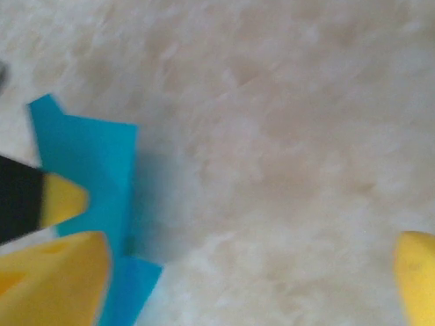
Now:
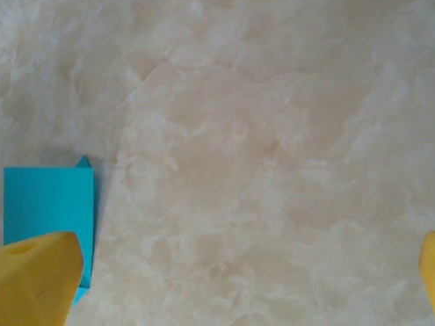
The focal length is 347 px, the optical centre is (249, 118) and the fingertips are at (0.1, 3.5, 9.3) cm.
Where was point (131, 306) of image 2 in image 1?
[180, 296]
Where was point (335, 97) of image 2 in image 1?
out of view
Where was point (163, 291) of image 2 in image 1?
[218, 290]
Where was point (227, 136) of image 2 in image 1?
[320, 164]
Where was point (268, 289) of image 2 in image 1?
[334, 318]
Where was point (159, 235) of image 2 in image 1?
[226, 236]
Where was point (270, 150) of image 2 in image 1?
[364, 189]
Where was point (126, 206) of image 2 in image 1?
[194, 199]
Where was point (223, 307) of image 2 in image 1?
[281, 323]
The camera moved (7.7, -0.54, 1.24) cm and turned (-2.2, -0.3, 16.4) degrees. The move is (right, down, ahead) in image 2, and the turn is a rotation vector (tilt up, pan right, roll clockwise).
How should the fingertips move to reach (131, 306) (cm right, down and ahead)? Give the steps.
Same point in image 1: (180, 296)
Lens distortion: small
With the camera's turn undone = (180, 296) rotated by (2.2, 0.3, -16.4) degrees = (233, 291)
Parallax in x = 233 - 131 = 102 px
Pixels from centre = 233 - 249 = -16 px
Depth = (focal length × move right - pixels from centre × move ahead) / parallax = (347 × 7.7 - (-16) × 1.24) / 102 = (2671.9 - (-19.84)) / 102 = 2691.74 / 102 = 26.4 cm
Right of the camera ≈ -9.1 cm
Down from the camera ≈ 14.5 cm
From the fingertips = (right, down, depth) - fingertips = (-9.1, 14.5, 26.4) - (0.1, 3.5, 9.3) = (-9.2, 11.0, 17.1) cm
Would the fingertips close on that exact spot? no
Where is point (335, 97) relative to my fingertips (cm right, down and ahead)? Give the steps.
Same point in image 1: out of view, so can't triangulate
Estimated depth ≈ 21.3 cm
Right of the camera = (x - centre x) × depth / focal length = (335 - 249) × 21.3 / 347 = 5.3 cm
Down from the camera = (y - centre y) × depth / focal length = (97 - 118) × 21.3 / 347 = -1.3 cm
From the fingertips = (right, down, depth) - fingertips = (5.3, -1.3, 21.3) - (0.1, 3.5, 9.3) = (5.2, -4.8, 12.0) cm
Would the fingertips close on that exact spot? no
